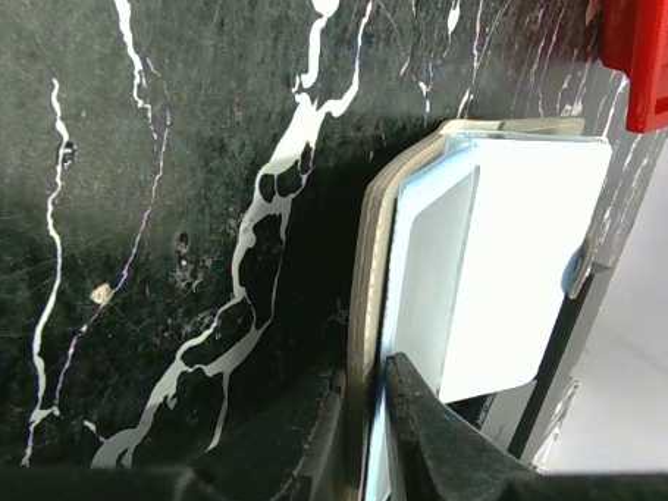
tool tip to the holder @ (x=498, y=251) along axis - 0.05 metres
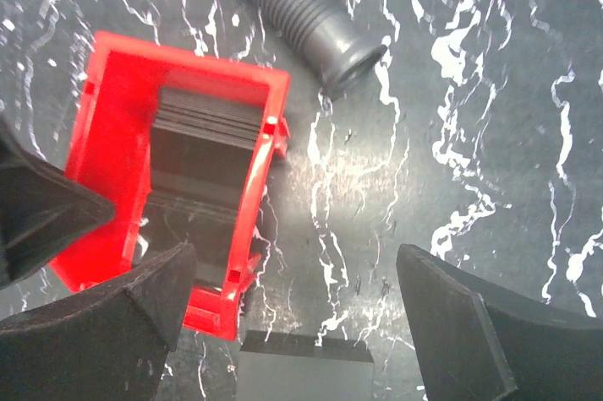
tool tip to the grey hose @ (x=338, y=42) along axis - 0.16 metres
